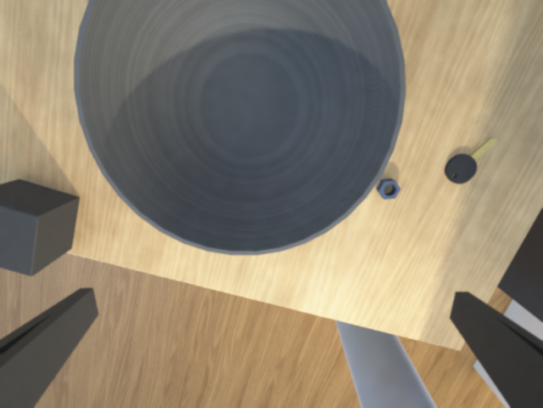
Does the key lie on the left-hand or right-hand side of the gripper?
right
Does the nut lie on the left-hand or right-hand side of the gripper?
right
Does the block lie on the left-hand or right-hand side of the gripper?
left
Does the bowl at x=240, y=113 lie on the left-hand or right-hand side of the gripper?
left
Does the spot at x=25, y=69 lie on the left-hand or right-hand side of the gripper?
left
